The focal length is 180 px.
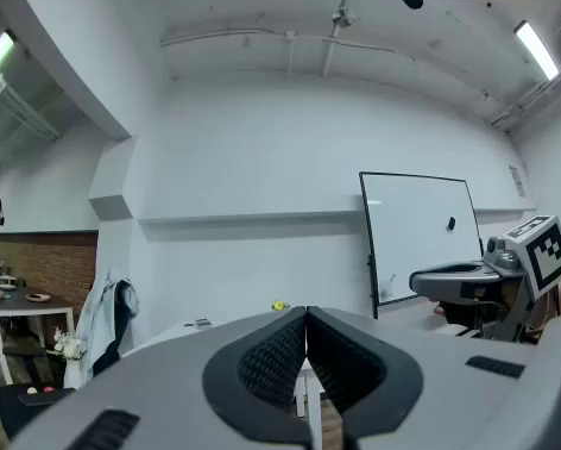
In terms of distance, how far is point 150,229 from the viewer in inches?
54.41

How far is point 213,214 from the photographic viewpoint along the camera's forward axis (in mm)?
1242

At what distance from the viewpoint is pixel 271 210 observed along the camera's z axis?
1249mm

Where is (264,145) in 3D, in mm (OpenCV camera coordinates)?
(-139, -638, 1374)

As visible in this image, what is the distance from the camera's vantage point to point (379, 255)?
100.8 centimetres

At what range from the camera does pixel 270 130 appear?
4.632 ft

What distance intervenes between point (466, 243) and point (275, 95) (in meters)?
2.201

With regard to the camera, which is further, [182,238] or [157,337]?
[182,238]

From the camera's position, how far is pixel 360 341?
65 millimetres

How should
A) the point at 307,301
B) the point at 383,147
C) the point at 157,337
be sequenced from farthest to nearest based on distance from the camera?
the point at 383,147
the point at 307,301
the point at 157,337

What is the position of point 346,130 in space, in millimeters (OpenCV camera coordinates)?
(586, -863, 1426)

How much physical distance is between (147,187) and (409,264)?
203.0cm

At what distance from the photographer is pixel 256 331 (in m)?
0.081

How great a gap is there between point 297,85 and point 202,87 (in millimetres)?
1016

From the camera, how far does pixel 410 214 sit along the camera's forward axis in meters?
1.071

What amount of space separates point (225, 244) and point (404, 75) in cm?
270.4

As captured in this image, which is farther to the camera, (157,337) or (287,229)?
(287,229)

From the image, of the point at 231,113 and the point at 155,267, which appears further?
the point at 231,113

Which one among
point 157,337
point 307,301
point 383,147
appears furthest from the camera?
point 383,147

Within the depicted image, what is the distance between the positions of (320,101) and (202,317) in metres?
2.145

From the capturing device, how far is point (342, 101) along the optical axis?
1.516 m

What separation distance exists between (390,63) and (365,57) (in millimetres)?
322

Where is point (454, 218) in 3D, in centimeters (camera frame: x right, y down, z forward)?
(141.3, -3.5, 106.7)
